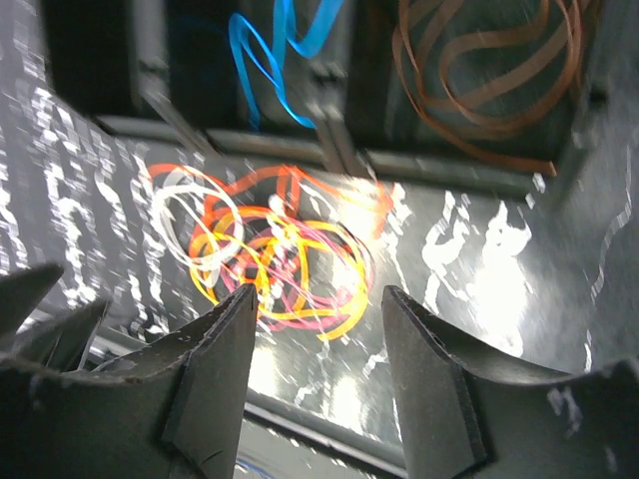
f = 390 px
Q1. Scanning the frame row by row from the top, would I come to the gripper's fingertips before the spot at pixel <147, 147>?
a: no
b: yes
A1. a

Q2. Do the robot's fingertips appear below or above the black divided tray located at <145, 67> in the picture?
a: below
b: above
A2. a

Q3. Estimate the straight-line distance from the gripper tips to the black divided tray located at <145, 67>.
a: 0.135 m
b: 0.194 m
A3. b

